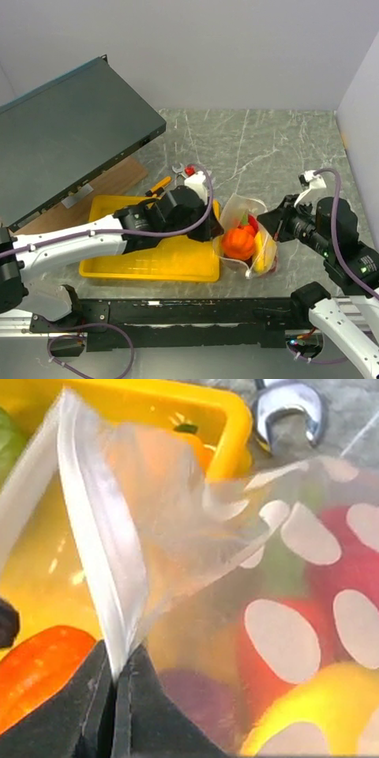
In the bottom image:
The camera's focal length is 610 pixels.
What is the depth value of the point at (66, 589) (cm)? 43.2 centimeters
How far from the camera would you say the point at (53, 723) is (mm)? 89 millimeters
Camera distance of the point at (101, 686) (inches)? 4.2 inches
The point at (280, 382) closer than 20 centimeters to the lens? no
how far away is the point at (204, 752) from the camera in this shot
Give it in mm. 80 millimeters
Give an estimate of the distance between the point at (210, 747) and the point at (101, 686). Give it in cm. 3.3 centimeters
